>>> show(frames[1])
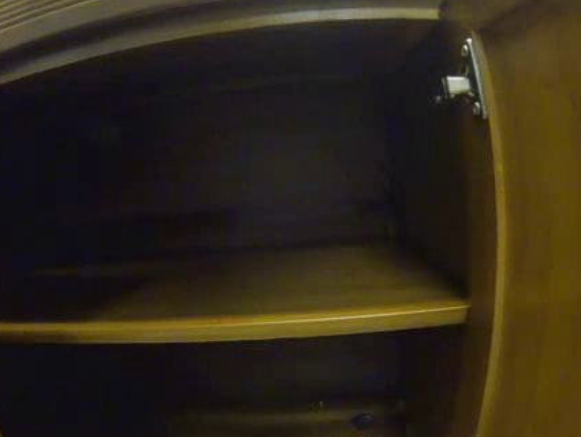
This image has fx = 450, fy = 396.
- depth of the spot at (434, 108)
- 31.9 cm
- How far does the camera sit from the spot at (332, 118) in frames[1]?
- 57.2 cm
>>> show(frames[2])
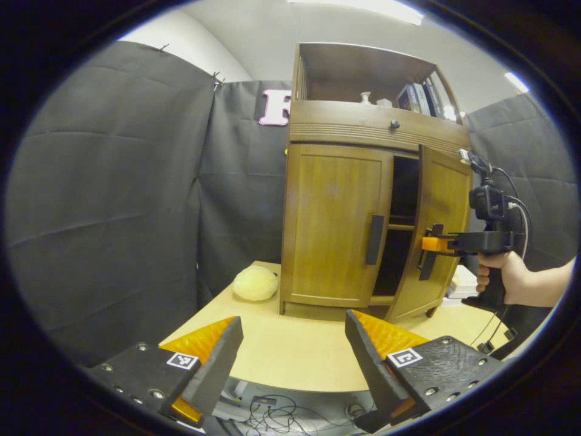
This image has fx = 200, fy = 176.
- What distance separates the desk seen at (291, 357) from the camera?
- 41.4 cm
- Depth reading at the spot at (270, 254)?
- 120.1 cm
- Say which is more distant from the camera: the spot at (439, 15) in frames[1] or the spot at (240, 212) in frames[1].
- The spot at (240, 212) in frames[1]
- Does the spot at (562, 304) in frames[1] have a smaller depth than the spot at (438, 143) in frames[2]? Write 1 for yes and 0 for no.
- 1
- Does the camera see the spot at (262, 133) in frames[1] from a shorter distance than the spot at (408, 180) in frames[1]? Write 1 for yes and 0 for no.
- 0
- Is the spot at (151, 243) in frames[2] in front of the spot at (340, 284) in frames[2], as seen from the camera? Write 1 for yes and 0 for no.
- 0
